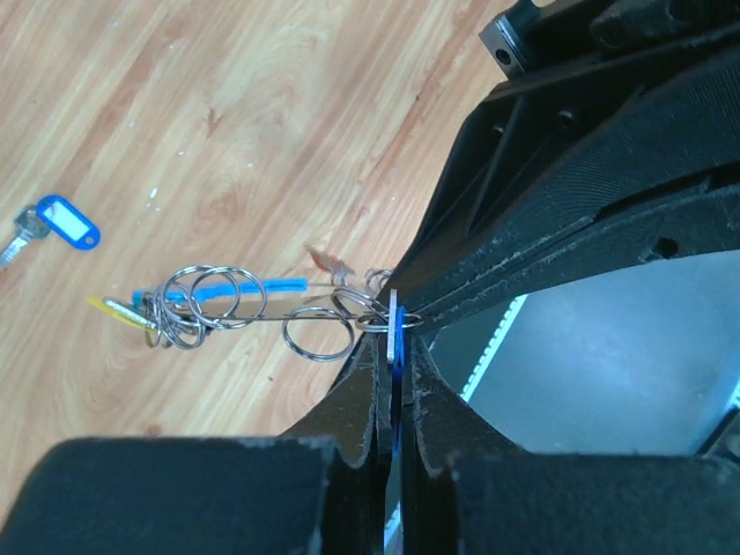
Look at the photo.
Distance of the spot at pixel [391, 258] from the lens (mm)? Tell me briefly.
It's about 469 millimetres away.

How long would a straight line from the spot at pixel [87, 186] to the spot at pixel [183, 65] be (mm)? Tell me briefly.
I get 121 millimetres.

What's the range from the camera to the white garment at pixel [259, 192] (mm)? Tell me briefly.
No white garment in view, so I can't say.

I need to know which is nearer the camera, the blue tag at pixel [60, 222] or the spot at pixel [404, 291]. Tell me briefly.
The spot at pixel [404, 291] sits closer.

